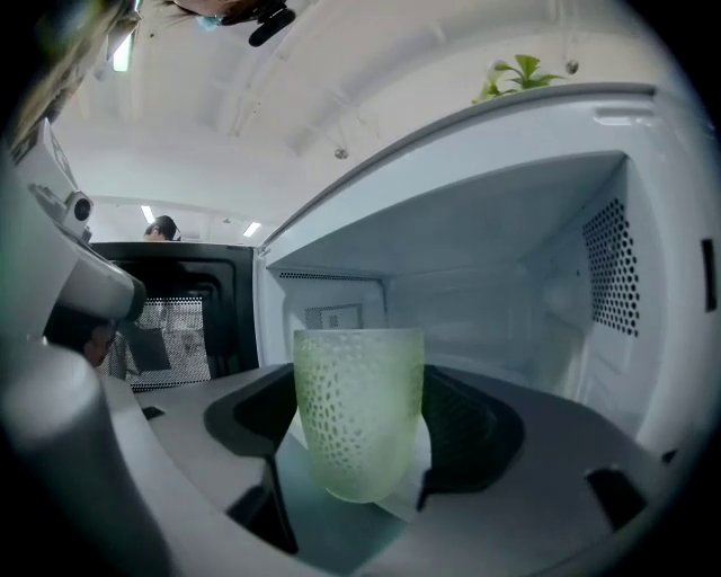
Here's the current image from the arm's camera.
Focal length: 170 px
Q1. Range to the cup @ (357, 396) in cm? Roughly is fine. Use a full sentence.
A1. The camera sees the cup @ (357, 396) at a depth of 6 cm.

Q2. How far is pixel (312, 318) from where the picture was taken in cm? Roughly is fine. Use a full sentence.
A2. Looking through the camera, pixel (312, 318) is about 25 cm away.

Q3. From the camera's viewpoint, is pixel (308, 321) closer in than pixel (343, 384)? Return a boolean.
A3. False

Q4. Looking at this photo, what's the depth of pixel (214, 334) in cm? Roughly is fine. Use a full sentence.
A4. The depth of pixel (214, 334) is 16 cm.

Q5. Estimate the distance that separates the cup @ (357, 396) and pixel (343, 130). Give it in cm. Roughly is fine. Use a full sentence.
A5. The Euclidean distance from the cup @ (357, 396) to pixel (343, 130) measures 330 cm.

